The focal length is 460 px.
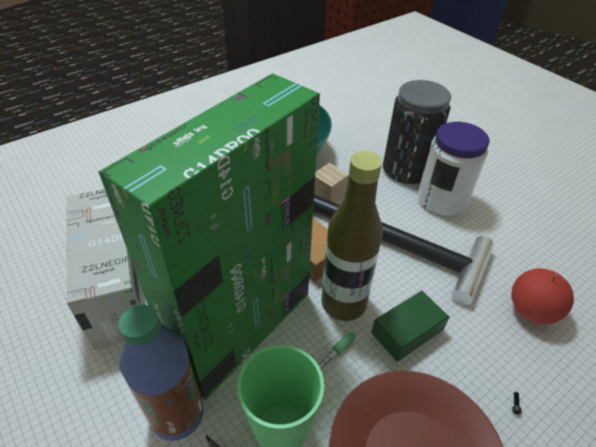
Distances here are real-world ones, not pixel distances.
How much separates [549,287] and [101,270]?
515 millimetres

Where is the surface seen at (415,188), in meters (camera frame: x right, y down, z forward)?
(0.193, -0.058, 0.763)

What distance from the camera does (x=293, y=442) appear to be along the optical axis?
0.437 metres

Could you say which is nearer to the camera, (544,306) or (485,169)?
(544,306)

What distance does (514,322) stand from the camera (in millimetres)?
587

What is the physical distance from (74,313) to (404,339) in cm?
36.3

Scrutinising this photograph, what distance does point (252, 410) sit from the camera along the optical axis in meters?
0.457

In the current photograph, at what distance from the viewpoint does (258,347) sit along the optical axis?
1.822 feet

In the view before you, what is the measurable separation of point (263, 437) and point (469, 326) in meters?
0.299

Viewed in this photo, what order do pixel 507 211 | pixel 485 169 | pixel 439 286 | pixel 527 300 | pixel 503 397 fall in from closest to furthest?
pixel 503 397, pixel 527 300, pixel 439 286, pixel 507 211, pixel 485 169

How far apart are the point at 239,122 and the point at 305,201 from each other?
13.5 cm

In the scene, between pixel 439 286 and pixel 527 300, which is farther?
pixel 439 286

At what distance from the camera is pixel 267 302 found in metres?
0.518

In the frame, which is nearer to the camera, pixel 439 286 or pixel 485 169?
pixel 439 286

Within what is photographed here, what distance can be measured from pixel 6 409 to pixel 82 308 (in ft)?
0.455

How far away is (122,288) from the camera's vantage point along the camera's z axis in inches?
19.43

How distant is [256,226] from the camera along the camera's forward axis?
419 mm

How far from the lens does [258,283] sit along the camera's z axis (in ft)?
1.566

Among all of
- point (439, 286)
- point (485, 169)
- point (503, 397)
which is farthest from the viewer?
point (485, 169)

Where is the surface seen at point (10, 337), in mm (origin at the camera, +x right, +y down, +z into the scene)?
(-346, 137, 559)

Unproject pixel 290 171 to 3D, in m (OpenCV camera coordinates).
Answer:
(-0.007, -0.047, 0.421)

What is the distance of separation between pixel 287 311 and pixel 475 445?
0.820ft

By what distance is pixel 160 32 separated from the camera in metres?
2.664
